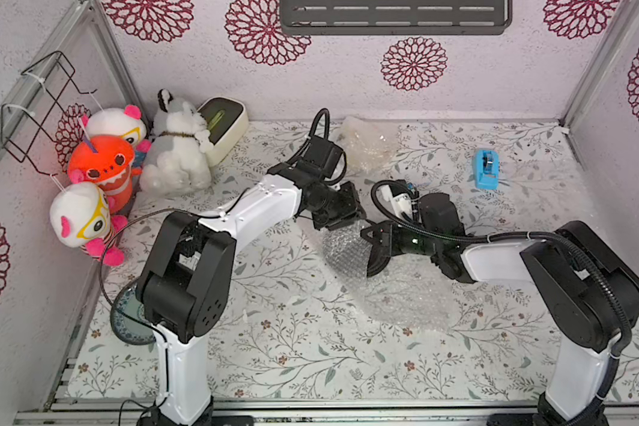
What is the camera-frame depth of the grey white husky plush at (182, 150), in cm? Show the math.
Actual size: about 20.8 cm
Edge pixels: (172, 194), (191, 105)
Size in the image = sqrt((191 - 172)^2 + (194 - 105)^2) = 91 px
Focal length: about 450 px
Depth = focal length * actual size / size in the image = 450 * 20.8 / 91 = 102.9 cm
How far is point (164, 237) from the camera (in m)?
0.529
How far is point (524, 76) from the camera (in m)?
1.176
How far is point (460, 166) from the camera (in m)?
1.147
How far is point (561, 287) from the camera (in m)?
0.512
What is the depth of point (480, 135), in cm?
122.1
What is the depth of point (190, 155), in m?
1.021
